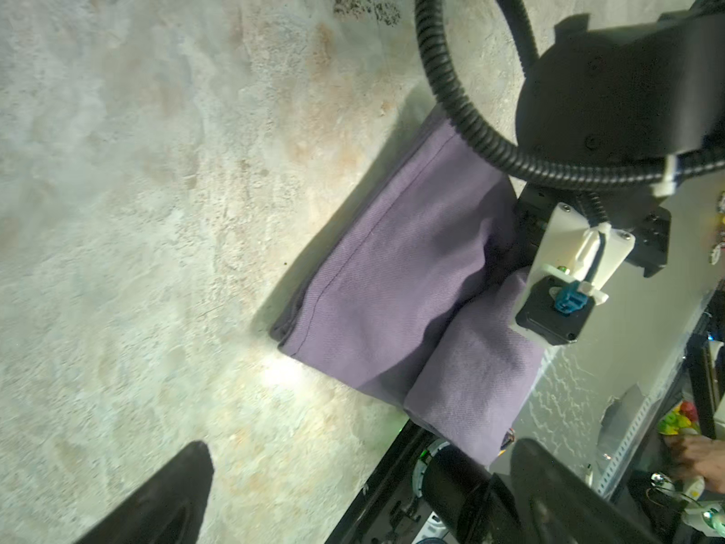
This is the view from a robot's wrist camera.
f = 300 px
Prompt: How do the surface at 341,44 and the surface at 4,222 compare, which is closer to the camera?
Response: The surface at 4,222.

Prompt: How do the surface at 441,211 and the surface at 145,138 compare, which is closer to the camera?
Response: The surface at 145,138.

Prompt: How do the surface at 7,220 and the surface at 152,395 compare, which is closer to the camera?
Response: The surface at 7,220.

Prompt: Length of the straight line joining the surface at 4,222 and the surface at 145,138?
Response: 8.0 cm.

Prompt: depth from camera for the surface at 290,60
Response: 20.5 cm.

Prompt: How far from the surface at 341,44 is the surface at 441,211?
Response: 14.1 cm.

